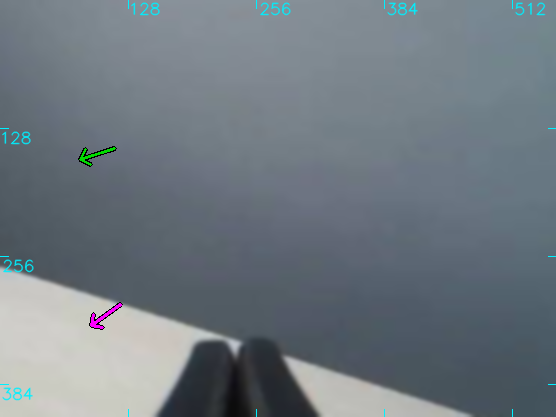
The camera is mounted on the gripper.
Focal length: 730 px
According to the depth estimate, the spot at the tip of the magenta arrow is 67.7 cm from the camera.
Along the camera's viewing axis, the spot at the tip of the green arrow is 99.2 cm out.
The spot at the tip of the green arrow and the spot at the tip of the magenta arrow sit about 37.5 cm from each other.
